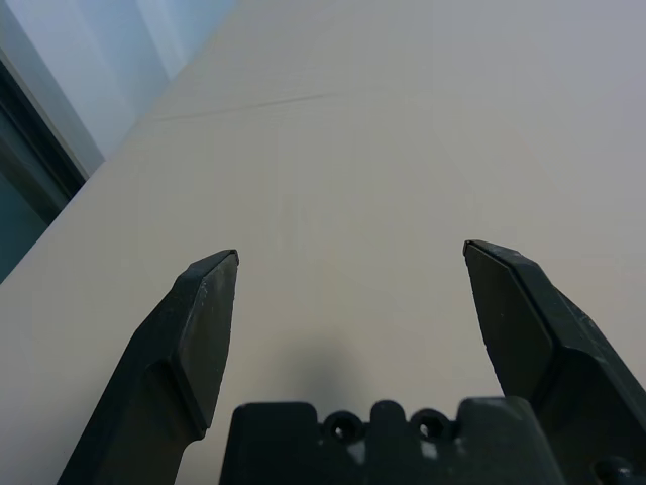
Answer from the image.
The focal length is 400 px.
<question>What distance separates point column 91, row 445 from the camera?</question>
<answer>6.2 centimetres.</answer>
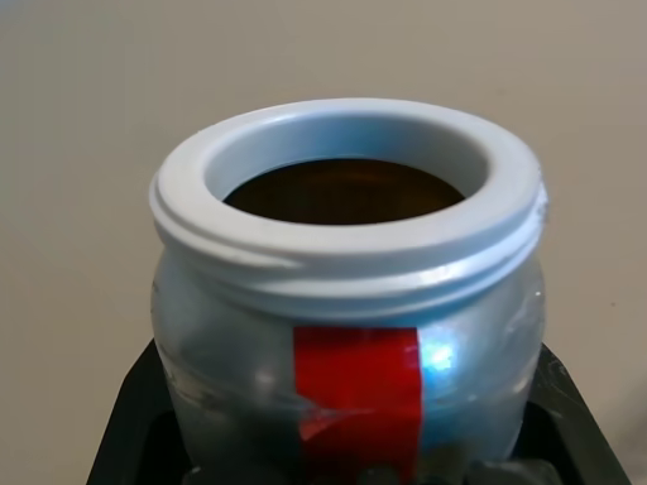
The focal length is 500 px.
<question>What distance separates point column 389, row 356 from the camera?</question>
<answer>6.5 centimetres.</answer>
